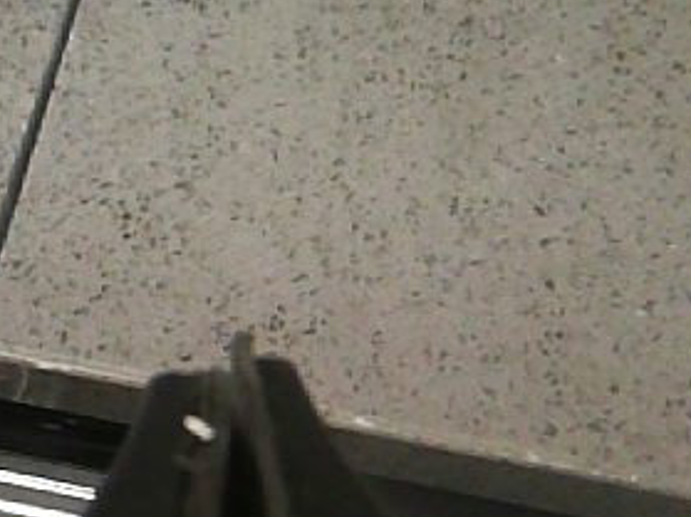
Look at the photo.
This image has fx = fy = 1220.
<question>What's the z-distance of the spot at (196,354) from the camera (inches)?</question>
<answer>Approximately 11.7 inches</answer>
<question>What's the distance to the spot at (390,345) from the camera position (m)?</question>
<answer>Approximately 0.301 meters</answer>
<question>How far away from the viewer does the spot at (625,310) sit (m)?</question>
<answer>Approximately 0.310 meters</answer>
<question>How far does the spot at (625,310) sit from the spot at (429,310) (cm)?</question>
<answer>Approximately 4.7 centimeters</answer>
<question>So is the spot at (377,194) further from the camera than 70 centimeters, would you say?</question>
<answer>Nope</answer>
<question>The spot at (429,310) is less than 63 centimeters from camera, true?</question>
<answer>Yep</answer>
